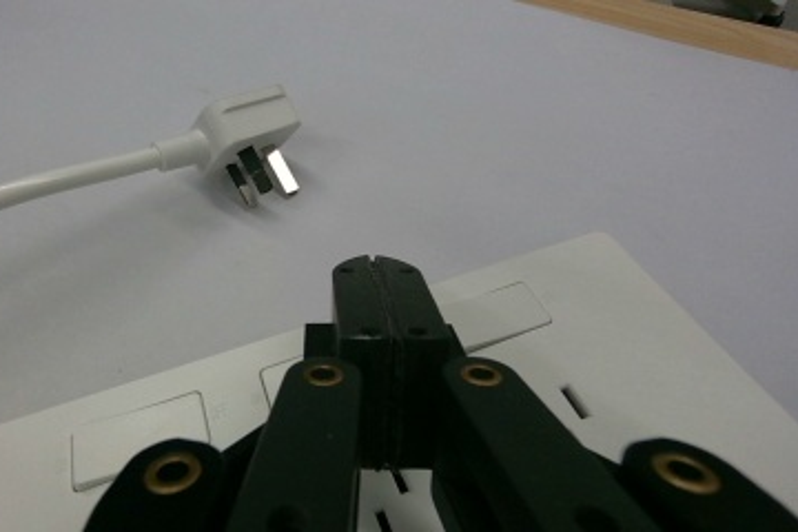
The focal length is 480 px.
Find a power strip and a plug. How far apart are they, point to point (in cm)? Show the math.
Power strip: pixel (564, 311), depth ≈ 12.3 cm
Plug: pixel (247, 123), depth ≈ 16.4 cm
Offset across the image ≈ 10.7 cm
Depth offset = 16.4 - 12.3 = 4.1 cm
Distance = √(offset across the image² + depth offset²) = √(10.7² + 4.1²) = 11.5 cm
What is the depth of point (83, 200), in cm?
19.1
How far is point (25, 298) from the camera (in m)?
0.162
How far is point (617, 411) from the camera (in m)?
0.106
